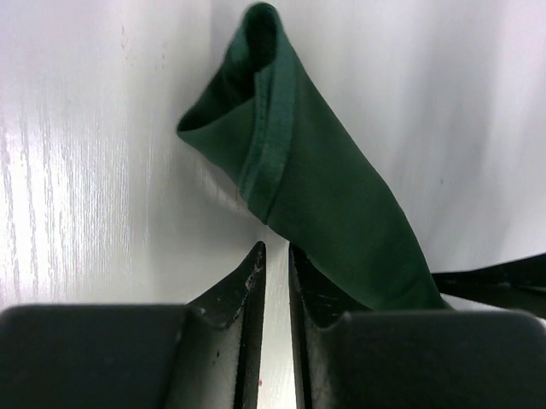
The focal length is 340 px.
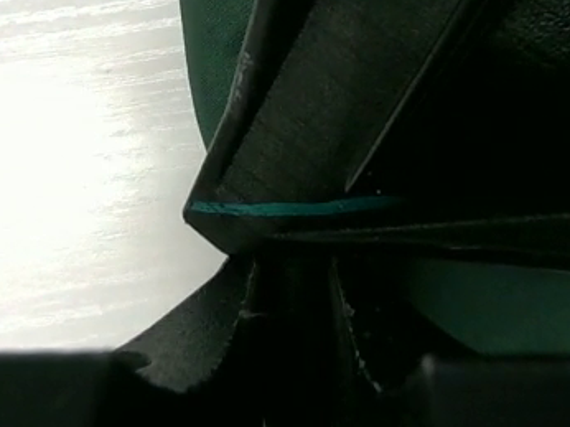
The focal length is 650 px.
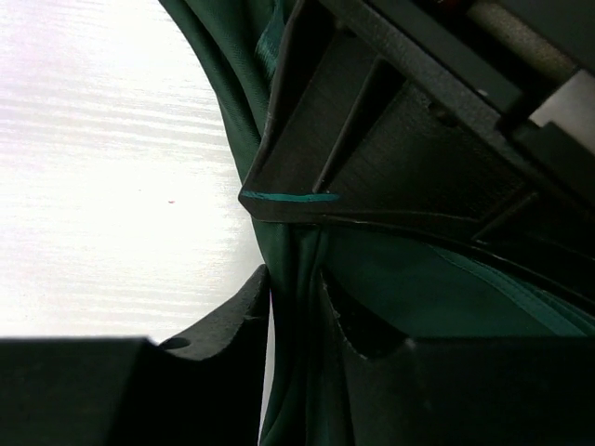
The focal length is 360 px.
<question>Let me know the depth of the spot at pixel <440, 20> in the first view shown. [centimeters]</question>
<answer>I'd say 17.1 centimetres.</answer>
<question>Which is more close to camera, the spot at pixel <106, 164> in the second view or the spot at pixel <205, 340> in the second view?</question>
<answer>the spot at pixel <205, 340> in the second view</answer>
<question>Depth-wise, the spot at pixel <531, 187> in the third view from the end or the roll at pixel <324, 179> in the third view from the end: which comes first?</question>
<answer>The roll at pixel <324, 179> in the third view from the end is the nearer one.</answer>
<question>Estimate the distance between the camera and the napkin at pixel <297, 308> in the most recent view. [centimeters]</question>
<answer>I'd estimate 15.4 centimetres.</answer>
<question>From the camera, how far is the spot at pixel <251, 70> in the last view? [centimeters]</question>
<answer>The camera is 12.7 centimetres from the spot at pixel <251, 70> in the last view.</answer>
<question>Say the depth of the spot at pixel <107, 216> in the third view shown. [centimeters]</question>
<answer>I'd estimate 14.9 centimetres.</answer>
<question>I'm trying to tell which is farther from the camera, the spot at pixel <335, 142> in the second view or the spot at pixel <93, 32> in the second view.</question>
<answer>Probably the spot at pixel <93, 32> in the second view.</answer>
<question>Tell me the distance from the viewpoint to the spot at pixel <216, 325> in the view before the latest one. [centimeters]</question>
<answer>I'd say 9.0 centimetres.</answer>
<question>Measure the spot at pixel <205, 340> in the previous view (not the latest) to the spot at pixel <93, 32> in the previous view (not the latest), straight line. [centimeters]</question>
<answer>It comes to 8.3 centimetres.</answer>
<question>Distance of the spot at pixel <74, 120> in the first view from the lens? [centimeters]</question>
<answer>Somewhere near 11.6 centimetres.</answer>
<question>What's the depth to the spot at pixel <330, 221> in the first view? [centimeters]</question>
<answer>I'd say 14.3 centimetres.</answer>
